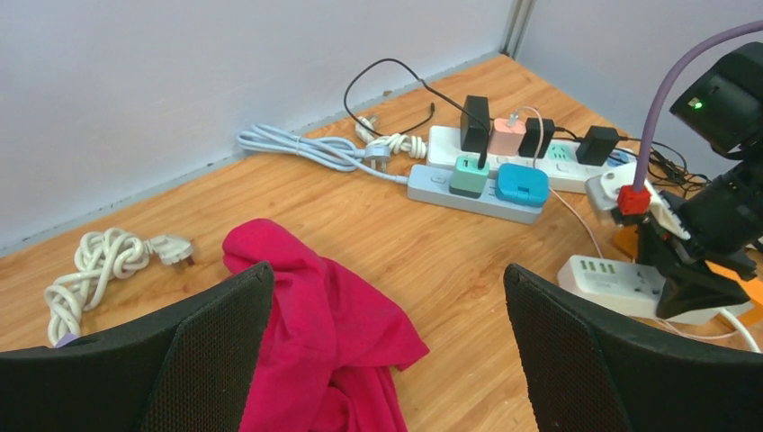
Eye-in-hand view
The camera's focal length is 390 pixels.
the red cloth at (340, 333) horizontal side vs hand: left
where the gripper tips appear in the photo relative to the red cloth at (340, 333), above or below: above
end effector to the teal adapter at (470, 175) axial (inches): 10.2
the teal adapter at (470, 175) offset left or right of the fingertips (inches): 3.7 right
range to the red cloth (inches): 13.1
